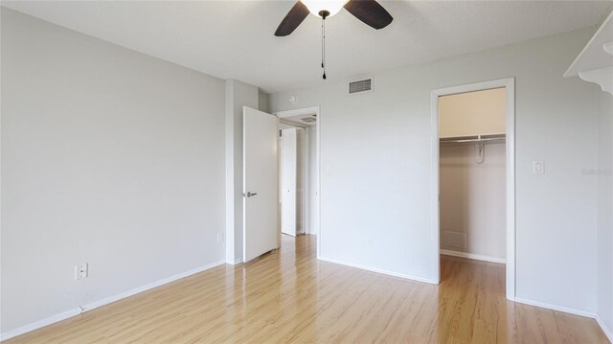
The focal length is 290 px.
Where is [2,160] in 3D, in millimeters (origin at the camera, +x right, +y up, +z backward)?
(-2146, 81, -2037)

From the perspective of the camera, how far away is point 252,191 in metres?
3.79

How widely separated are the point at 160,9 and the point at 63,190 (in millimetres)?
1631

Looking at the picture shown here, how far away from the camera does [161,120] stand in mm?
3049

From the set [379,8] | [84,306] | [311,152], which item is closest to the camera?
[379,8]

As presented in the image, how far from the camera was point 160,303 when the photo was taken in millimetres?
2639

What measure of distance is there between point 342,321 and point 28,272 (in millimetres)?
2418

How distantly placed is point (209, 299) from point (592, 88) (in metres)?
3.76

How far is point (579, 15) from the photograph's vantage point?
85.4 inches

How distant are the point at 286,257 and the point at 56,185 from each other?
2649 millimetres

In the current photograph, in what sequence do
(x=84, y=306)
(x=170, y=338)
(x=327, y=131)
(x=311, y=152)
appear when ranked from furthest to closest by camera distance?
(x=311, y=152), (x=327, y=131), (x=84, y=306), (x=170, y=338)

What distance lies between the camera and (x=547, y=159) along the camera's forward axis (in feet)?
8.22

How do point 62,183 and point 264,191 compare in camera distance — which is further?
point 264,191

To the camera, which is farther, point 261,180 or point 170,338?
point 261,180

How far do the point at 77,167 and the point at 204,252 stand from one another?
1643 millimetres

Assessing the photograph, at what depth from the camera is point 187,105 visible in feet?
10.8

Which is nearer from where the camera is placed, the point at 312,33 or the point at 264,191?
the point at 312,33

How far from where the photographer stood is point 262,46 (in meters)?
2.71

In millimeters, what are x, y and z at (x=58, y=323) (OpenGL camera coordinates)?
(-1958, -1197, -2283)

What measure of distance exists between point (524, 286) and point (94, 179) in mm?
3946

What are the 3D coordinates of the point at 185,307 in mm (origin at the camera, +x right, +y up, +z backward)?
(-1077, -1201, -2566)

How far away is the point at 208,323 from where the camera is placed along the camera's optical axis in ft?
7.51

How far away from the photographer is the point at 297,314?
7.92 ft
